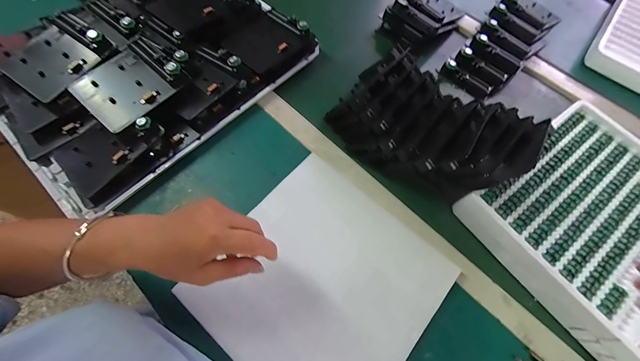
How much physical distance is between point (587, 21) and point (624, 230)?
1.766ft

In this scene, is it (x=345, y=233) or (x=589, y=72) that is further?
(x=589, y=72)

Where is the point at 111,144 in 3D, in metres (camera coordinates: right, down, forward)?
(-0.295, -0.051, 0.405)

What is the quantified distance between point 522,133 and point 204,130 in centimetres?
45.3

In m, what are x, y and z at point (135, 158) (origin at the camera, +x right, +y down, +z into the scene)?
(-0.257, -0.030, 0.399)

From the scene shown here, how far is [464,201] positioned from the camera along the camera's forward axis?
402mm

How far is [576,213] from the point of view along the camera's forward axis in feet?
1.29

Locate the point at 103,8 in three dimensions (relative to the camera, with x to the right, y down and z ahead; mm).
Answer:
(-364, -289, 483)

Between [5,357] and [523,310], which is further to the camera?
[523,310]

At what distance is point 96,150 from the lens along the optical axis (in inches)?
16.03

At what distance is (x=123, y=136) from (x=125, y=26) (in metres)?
0.21

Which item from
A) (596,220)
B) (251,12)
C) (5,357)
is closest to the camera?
(5,357)

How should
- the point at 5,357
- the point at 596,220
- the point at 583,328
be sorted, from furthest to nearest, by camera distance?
the point at 596,220
the point at 583,328
the point at 5,357

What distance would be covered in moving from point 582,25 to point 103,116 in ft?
3.15

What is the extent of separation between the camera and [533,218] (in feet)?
1.27

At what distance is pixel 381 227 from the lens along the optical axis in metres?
0.44

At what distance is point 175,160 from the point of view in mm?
431

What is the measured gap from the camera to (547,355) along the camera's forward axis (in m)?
0.36

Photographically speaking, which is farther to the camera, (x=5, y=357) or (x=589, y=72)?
(x=589, y=72)

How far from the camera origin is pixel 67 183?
40.3 centimetres

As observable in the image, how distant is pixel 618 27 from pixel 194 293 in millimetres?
928

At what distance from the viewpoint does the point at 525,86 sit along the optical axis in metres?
0.56

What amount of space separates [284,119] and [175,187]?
0.20 m
